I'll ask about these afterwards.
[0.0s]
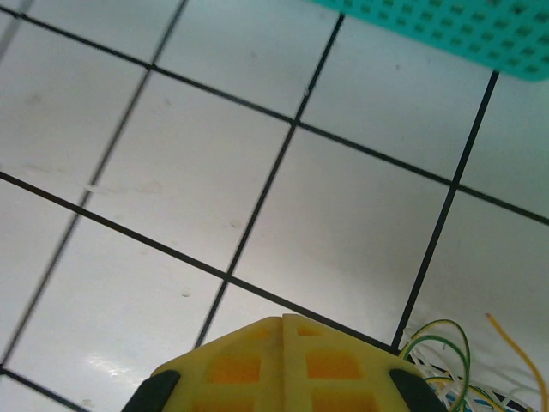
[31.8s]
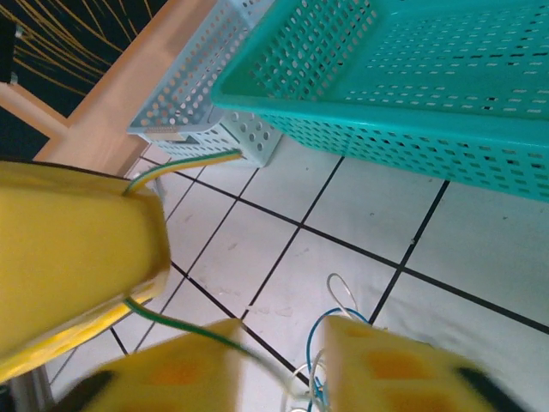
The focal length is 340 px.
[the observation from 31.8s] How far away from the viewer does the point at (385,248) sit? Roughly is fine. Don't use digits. Ten inches.
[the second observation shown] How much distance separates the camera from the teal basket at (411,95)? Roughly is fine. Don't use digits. Twelve inches.
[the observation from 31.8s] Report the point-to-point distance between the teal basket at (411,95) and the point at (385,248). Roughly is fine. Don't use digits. Six inches.
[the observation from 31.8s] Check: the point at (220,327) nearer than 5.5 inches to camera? Yes.
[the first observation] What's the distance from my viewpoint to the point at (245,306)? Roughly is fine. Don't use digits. Eight inches.
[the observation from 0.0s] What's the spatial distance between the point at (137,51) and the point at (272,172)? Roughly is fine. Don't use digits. Five inches.
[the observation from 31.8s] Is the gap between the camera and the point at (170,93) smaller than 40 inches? Yes.
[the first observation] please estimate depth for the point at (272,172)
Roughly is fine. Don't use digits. Eight inches.
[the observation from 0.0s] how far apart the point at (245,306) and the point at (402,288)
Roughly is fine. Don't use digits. Three inches.
